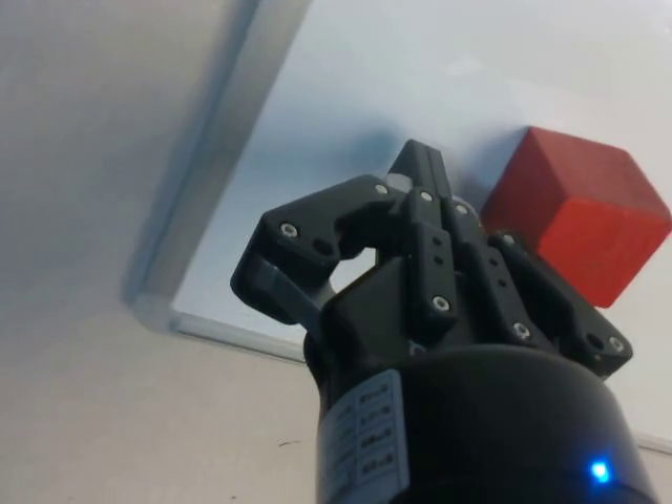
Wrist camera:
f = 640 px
Question: Tell me if the surface at <158, 146> is nearer to the camera than 0.6 m. True or false?
Answer: true

Question: Tell me if the surface at <609, 126> is nearer to the camera than 0.2 m. True or false?
Answer: false

Question: Tell me if the surface at <315, 403> is nearer to the camera than 0.27 m. True or false?
Answer: false

Question: Tell me if the surface at <307, 173> is nearer to the camera than 0.41 m. True or false?
Answer: true

Question: Tell me if the surface at <461, 74> is nearer to the camera than 0.1 m. True or false?
Answer: false

Question: Tell me if the surface at <466, 82> is nearer to the camera than 0.5 m. True or false?
Answer: true

Question: how far between the surface at <307, 173> and the surface at <158, 146>
Round it.
Answer: around 0.06 m

Question: the depth at the surface at <107, 479>? Round it.
Answer: around 0.44 m

